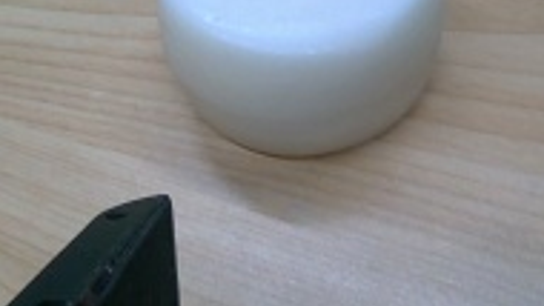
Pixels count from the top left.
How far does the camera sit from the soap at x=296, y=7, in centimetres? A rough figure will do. The camera sees the soap at x=296, y=7 at a depth of 13 centimetres.
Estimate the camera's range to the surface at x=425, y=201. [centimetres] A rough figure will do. Looking through the camera, the surface at x=425, y=201 is about 14 centimetres away.
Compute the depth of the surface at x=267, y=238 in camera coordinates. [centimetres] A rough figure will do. The camera is separated from the surface at x=267, y=238 by 14 centimetres.
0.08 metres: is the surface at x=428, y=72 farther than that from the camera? Yep.
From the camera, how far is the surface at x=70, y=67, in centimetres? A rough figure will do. Measured from the camera, the surface at x=70, y=67 is 18 centimetres away.
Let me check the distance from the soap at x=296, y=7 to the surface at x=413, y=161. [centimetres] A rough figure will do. The distance separating the soap at x=296, y=7 and the surface at x=413, y=161 is roughly 5 centimetres.
